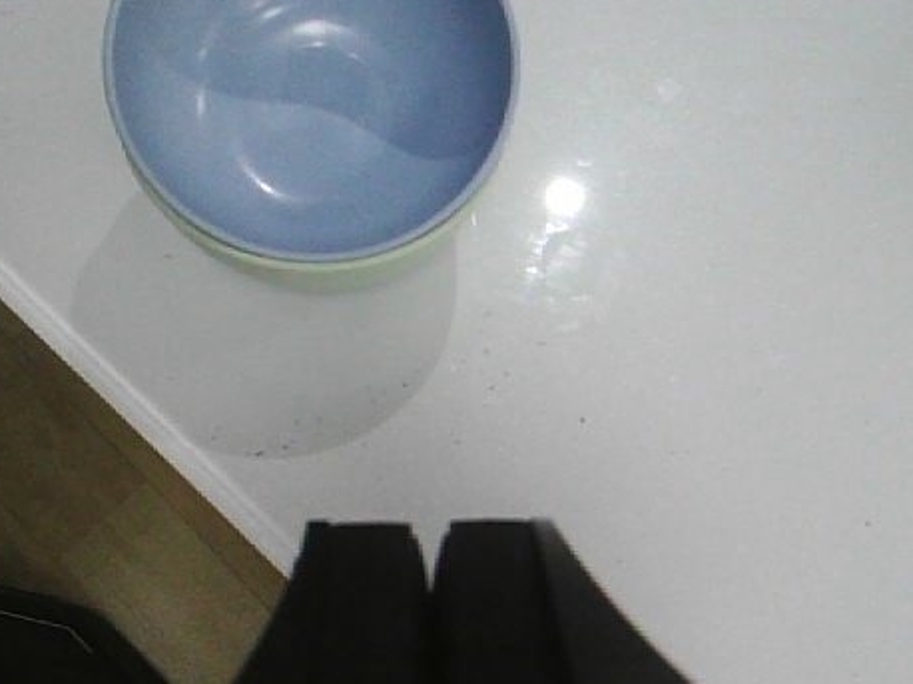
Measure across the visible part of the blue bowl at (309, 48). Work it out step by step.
Real size ≈ 13.3 cm
Edge pixels: (106, 68), (515, 68)
Size in pixels = 515 - 106 = 409 px
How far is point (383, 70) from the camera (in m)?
0.38
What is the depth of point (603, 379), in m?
0.36
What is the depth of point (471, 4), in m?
0.34
